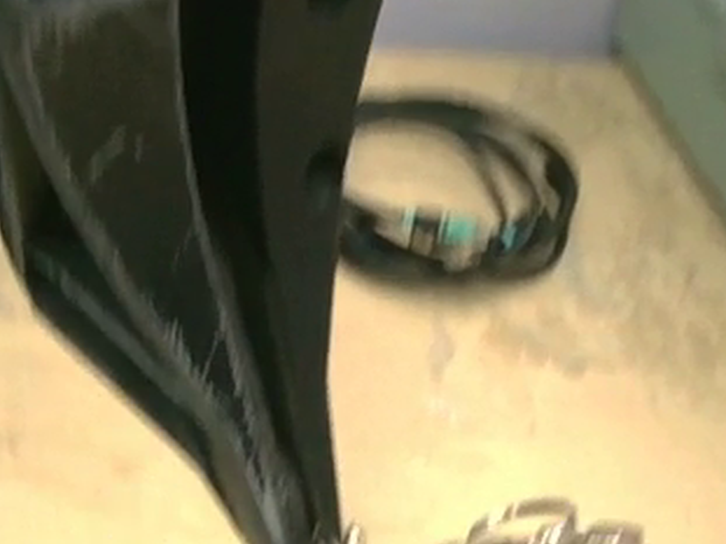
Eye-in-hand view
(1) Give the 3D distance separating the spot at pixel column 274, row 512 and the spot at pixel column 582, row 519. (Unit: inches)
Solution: 12 in
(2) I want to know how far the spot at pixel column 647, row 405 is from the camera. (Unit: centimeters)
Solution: 53 cm
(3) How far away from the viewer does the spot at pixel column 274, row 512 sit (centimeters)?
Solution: 18 cm
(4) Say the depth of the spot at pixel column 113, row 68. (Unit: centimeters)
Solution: 13 cm
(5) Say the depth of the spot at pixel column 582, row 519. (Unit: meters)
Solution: 0.46 m
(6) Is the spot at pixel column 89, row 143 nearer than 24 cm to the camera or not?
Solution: yes
